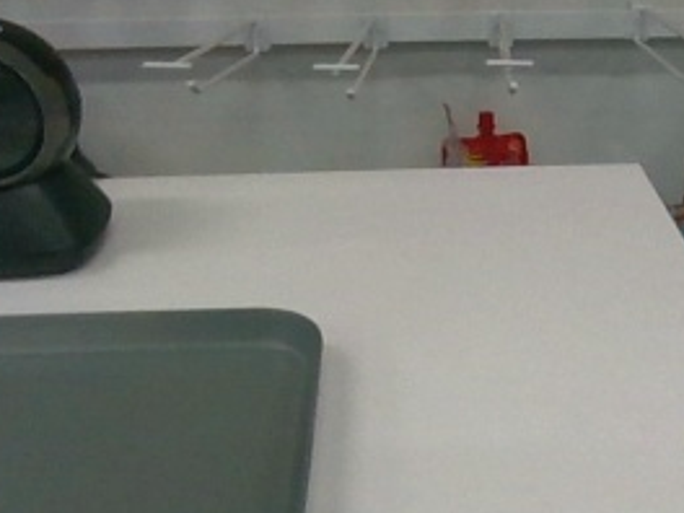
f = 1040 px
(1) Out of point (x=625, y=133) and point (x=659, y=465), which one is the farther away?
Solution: Point (x=625, y=133), by depth.
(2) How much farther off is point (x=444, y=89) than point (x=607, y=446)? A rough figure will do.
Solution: Around 30 inches deeper.
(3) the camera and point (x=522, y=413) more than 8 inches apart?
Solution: Yes
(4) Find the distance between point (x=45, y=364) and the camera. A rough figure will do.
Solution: 20 inches.
